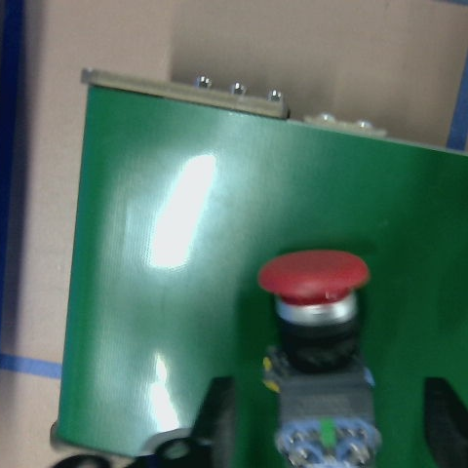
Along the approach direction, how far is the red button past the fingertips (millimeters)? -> To be level with the red button, the gripper must still advance 11mm.
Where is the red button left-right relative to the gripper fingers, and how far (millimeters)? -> Laterally, the red button lies away from the gripper tips by 8mm left.
